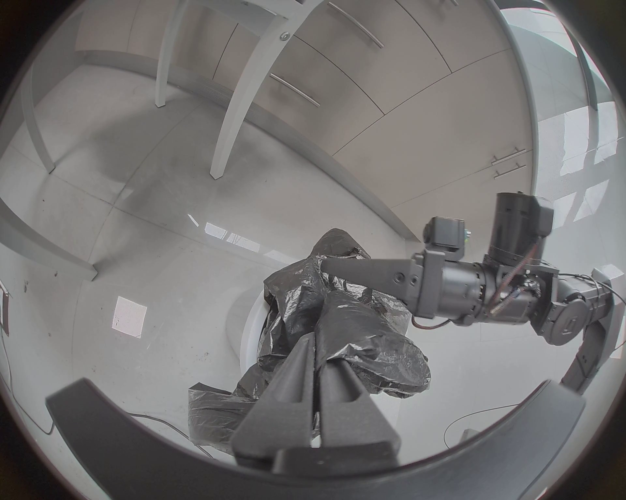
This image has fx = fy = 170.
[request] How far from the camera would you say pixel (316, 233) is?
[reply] About 56.0 cm
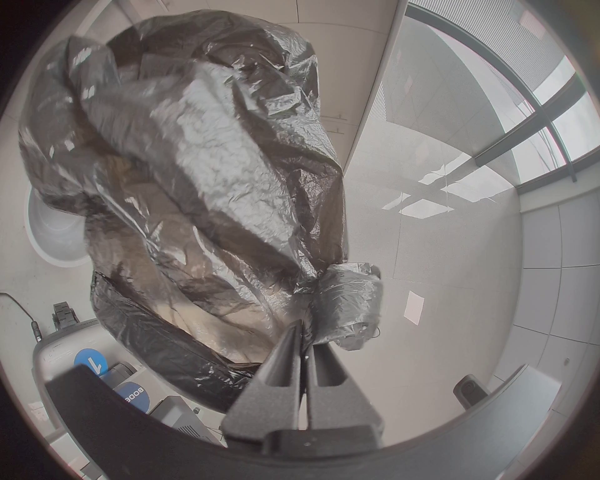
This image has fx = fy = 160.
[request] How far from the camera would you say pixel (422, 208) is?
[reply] About 87.0 cm
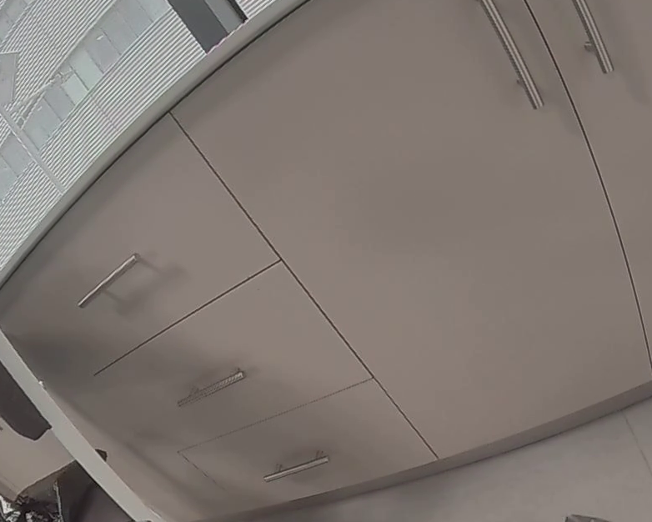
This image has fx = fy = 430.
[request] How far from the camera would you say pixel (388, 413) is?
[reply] About 63.5 cm
